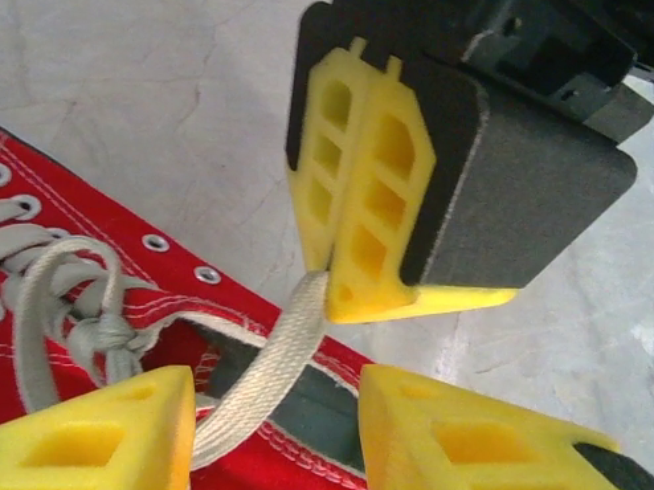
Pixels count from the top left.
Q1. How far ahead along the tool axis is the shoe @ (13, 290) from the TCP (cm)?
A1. approximately 4.1 cm

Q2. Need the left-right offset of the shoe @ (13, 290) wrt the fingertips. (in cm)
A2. left 6.7 cm

